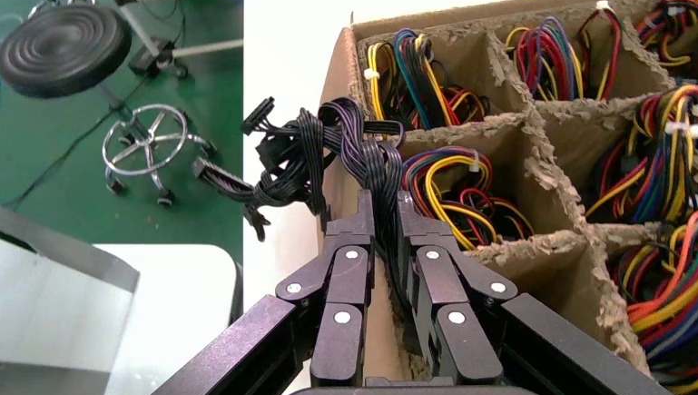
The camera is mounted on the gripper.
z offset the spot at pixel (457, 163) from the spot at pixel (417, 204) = 3.2 centimetres
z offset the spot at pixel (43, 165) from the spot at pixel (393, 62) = 161.5 centimetres
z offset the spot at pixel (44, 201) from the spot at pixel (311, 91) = 123.4 centimetres
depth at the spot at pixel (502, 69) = 25.2 centimetres
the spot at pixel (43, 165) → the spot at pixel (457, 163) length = 223.9 centimetres
